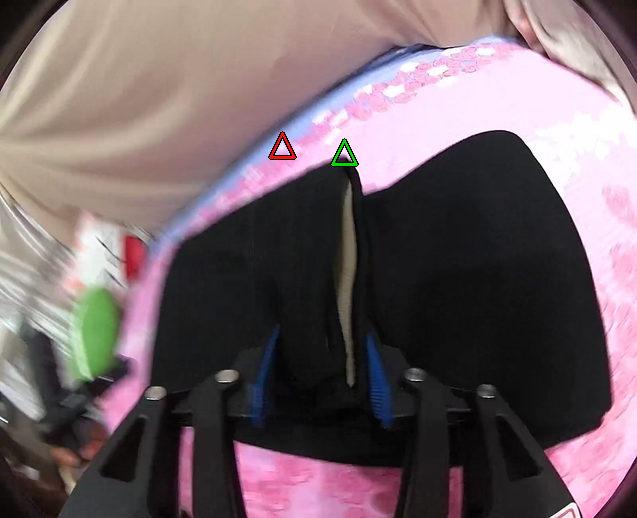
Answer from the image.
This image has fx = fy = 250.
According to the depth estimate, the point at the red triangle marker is 426 mm from the camera.
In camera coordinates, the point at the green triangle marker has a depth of 270 mm.
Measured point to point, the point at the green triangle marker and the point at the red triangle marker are 209 mm apart.
